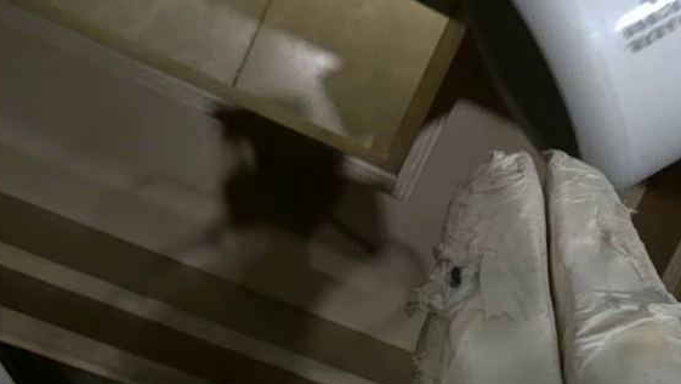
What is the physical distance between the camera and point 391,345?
2.702ft

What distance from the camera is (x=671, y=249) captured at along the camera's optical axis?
27.89 inches

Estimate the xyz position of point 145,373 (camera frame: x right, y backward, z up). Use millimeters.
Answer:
(-145, -623, -139)

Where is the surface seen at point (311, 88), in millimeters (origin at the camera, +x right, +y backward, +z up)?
(-33, -1043, 133)

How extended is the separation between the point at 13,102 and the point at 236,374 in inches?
13.02

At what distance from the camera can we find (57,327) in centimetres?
63.4

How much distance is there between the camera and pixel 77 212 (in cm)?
79.8

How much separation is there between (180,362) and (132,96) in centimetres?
26.5

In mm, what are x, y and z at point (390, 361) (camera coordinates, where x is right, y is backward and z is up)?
(51, -780, -169)

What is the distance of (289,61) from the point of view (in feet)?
3.408

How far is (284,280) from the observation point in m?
0.810

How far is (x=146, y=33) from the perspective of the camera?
3.354 ft

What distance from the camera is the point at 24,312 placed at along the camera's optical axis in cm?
63.4

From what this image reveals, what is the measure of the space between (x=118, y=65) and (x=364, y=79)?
43.4cm

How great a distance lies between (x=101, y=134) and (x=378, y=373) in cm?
34.4

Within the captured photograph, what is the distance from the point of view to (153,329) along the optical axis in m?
0.679
